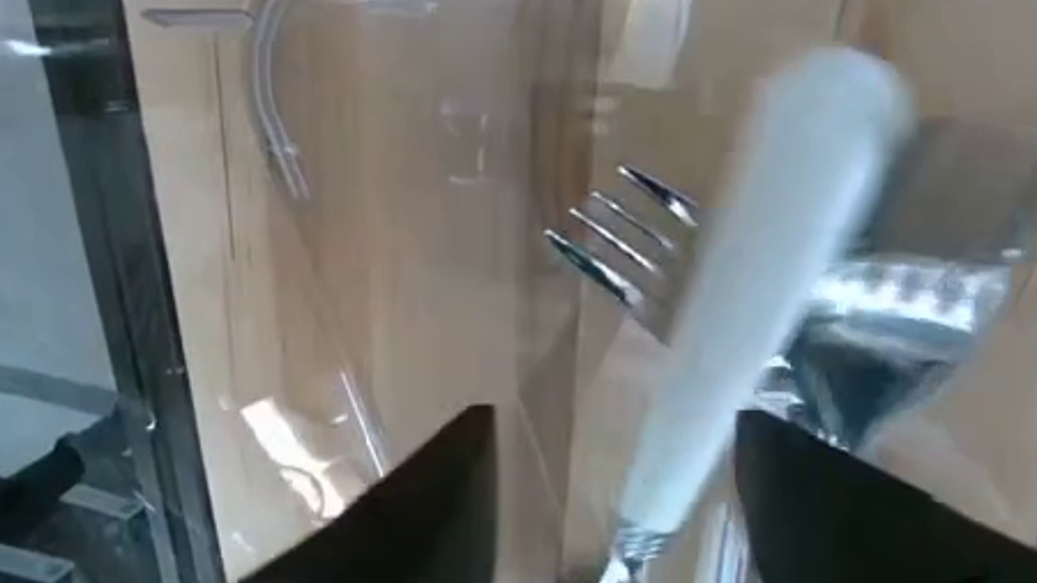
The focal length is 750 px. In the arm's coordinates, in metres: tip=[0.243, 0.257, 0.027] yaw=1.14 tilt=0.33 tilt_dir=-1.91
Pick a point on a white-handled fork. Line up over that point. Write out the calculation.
White-handled fork: pixel (747, 332)
Going straight down, the gripper lands at: (665, 373)
Offset right in the picture ≈ 0.013 m
Offset up in the picture ≈ 0.010 m
Picture right, in the arm's axes = (cos(yaw), sin(yaw)) = (cos(1.14), sin(1.14)) = (0.418, 0.909)
Picture up, in the arm's axes = (-sin(yaw), cos(yaw)) = (-0.909, 0.418)
Move = offset right × picture right + offset up × picture up = 0.013 × (0.418, 0.909) + 0.010 × (-0.909, 0.418) = (-0.004, 0.016) m
New position = tip + move = (0.243, 0.257) + (-0.004, 0.016) = (0.239, 0.273) m
Distance to move = √((-0.004)² + 0.016²) = 0.016 m
Already lined up (within 0.02 m)? 0.016 < 0.02, so yes
